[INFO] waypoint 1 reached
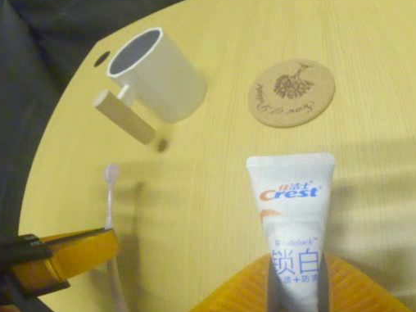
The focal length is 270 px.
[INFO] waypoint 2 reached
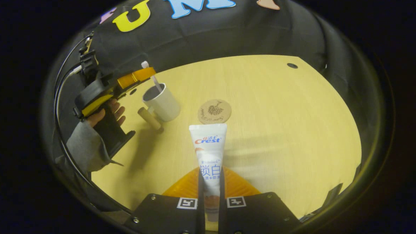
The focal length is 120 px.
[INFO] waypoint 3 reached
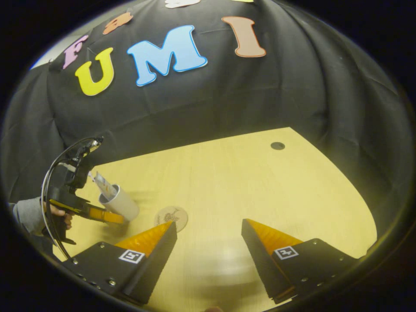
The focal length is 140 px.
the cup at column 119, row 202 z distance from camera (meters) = 0.286
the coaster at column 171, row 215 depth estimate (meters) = 0.313
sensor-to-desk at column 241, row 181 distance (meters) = 0.373
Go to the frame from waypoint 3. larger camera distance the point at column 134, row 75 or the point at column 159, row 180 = point at column 134, row 75
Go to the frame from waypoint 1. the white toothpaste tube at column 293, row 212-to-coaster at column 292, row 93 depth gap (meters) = 0.133
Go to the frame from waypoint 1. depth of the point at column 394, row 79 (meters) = 0.200
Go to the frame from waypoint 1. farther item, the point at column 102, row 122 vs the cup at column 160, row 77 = point at column 102, row 122
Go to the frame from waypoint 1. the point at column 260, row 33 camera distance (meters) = 0.335
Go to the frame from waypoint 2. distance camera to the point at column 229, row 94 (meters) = 0.352
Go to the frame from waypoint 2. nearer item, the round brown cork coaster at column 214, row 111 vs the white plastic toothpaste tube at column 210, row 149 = white plastic toothpaste tube
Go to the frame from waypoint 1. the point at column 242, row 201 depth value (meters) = 0.232
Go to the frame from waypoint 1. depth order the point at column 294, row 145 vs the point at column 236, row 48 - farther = point at column 236, row 48
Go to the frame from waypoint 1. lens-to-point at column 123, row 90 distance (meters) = 0.262
